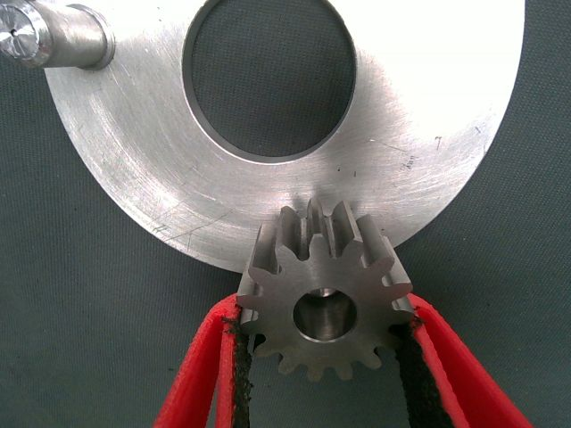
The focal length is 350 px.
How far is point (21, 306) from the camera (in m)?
0.153
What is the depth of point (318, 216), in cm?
9.1
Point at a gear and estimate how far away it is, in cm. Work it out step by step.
Location: (326, 285)
Opposite edges: (248, 263), (406, 322)
Size in the image = sqrt((406 - 248)^2 + (322 - 263)^2) = 169 px
Actual size: about 3.9 cm
Depth = focal length * actual size / size in the image = 350 * 3.9 / 169 = 8.1 cm
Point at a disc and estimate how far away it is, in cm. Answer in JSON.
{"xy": [437, 61], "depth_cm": 9.5}
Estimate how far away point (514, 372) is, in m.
0.145
